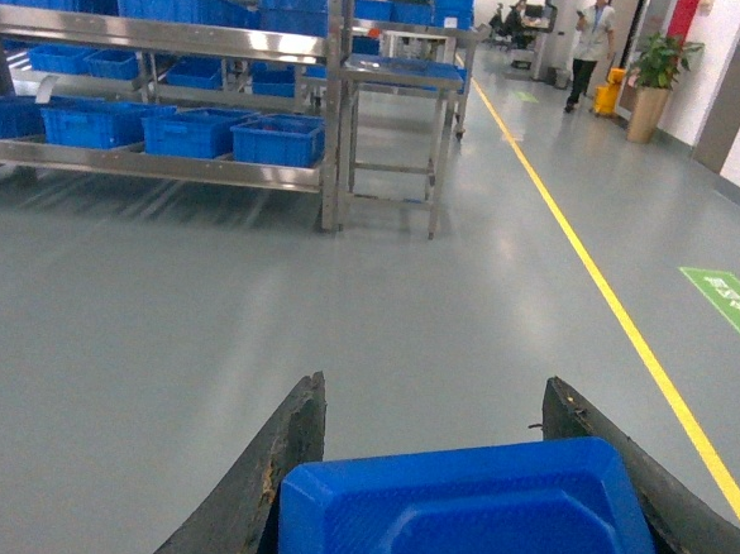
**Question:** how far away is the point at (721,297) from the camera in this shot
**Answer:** Around 2.30 m.

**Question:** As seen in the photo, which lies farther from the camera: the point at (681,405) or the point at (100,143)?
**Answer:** the point at (100,143)

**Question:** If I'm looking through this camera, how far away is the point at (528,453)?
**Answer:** It's roughly 0.06 m from the lens.

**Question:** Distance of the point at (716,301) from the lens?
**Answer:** Roughly 2.27 m from the viewpoint.

